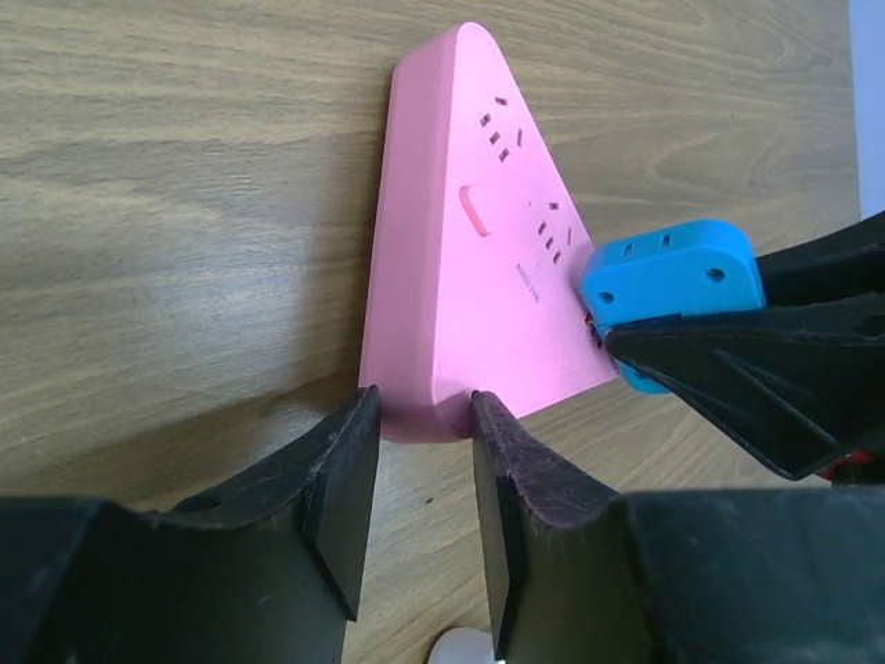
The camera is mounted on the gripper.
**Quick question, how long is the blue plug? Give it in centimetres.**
Maybe 5.5 centimeters.

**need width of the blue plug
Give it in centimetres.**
Just about 2.9 centimeters.

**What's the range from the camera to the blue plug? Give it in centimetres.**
16.8 centimeters or so.

